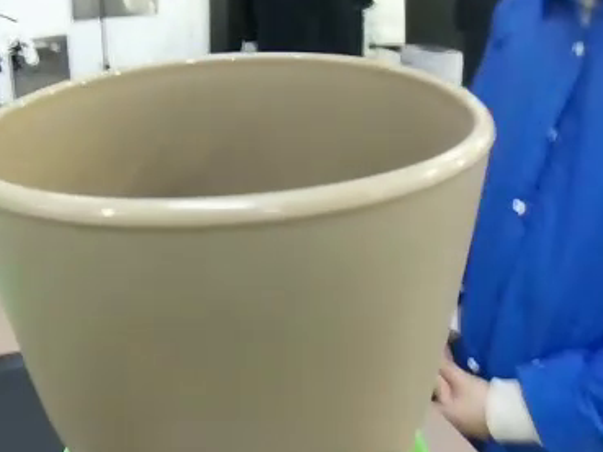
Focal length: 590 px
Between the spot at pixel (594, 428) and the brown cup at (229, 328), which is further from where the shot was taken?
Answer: spot at pixel (594, 428)
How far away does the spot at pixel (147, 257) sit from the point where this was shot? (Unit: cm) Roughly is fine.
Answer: 6
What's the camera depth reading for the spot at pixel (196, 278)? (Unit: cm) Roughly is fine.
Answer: 6
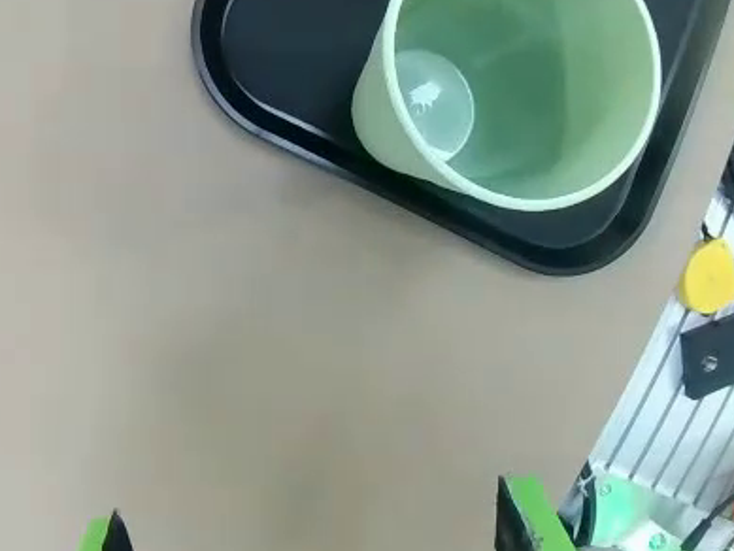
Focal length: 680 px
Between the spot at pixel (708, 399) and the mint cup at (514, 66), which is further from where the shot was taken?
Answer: spot at pixel (708, 399)
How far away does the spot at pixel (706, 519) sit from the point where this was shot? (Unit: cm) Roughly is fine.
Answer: 53
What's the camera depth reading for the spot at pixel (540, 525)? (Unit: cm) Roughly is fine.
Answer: 11
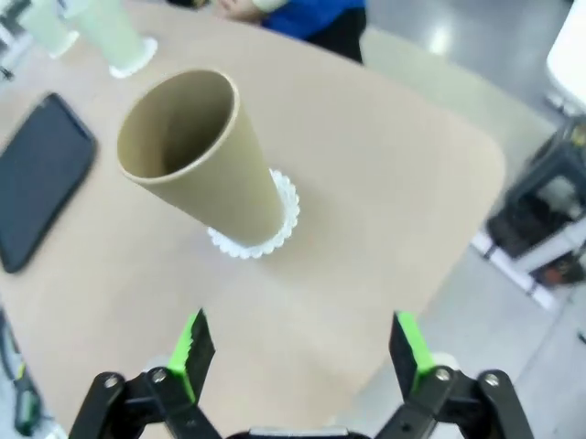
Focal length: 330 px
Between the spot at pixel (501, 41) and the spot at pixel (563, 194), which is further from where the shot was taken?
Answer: spot at pixel (501, 41)
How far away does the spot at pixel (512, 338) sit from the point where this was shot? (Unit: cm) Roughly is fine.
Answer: 95
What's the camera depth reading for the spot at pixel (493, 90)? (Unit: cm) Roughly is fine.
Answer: 132
